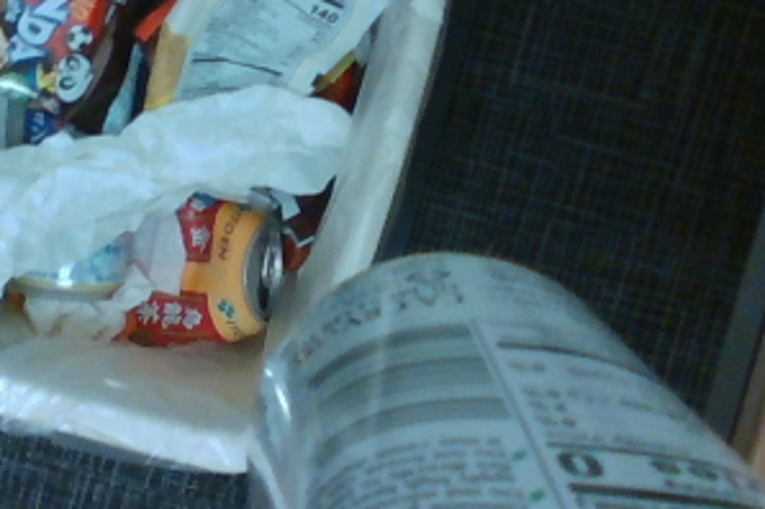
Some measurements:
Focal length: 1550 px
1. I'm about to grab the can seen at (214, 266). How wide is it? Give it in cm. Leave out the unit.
6.7
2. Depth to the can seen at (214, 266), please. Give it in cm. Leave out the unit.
72.3
